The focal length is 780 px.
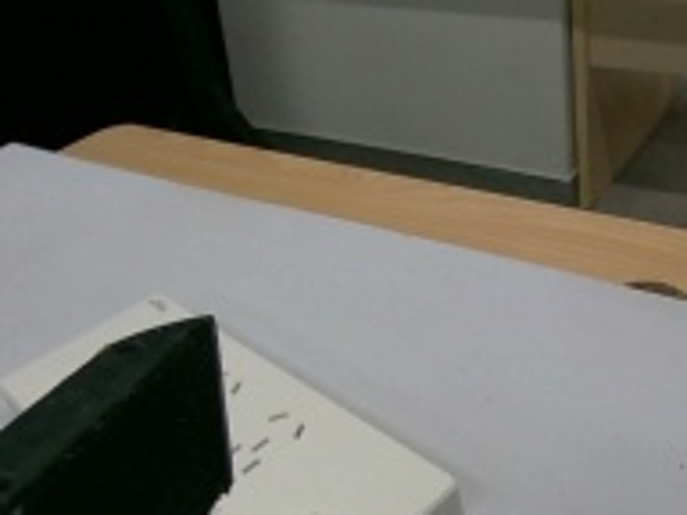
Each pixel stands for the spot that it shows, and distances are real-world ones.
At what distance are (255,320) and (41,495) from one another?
1.207 feet

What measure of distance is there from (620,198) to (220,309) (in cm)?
132.2

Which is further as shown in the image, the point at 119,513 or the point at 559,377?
the point at 559,377

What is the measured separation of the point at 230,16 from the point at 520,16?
739 millimetres

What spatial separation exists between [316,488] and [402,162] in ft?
4.993

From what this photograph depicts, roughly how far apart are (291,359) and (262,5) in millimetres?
1560

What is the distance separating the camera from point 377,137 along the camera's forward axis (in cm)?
181.3

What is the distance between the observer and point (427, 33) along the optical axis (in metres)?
1.598

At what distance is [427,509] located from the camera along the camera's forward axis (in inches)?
10.62

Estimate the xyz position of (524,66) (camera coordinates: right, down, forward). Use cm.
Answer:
(35.3, -37.4, 149.8)

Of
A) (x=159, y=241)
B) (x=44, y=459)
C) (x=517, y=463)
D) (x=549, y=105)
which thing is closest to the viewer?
(x=44, y=459)

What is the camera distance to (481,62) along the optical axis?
1554 millimetres

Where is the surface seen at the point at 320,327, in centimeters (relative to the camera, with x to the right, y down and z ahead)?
(-1.1, 3.7, 41.5)

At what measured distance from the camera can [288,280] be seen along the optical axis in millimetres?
460

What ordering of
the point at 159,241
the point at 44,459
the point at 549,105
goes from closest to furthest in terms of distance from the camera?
the point at 44,459 < the point at 159,241 < the point at 549,105

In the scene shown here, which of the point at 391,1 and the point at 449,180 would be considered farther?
the point at 449,180

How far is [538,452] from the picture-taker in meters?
0.310

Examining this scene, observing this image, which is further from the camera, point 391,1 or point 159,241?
point 391,1

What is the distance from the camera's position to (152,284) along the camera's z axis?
486 mm

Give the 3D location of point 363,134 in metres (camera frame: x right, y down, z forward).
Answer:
(0.052, -0.284, 1.838)

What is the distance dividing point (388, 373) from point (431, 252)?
0.349ft

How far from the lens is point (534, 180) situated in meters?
1.601

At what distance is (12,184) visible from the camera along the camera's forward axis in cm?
65.2
